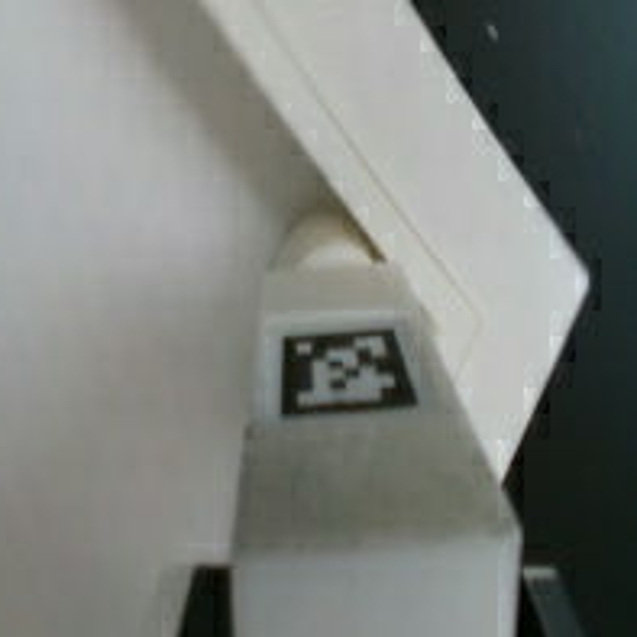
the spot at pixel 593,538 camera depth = 166 millimetres
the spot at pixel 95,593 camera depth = 147 millimetres
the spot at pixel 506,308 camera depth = 120 millimetres
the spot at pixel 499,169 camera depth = 115 millimetres
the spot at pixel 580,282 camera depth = 121 millimetres
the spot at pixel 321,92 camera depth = 108 millimetres
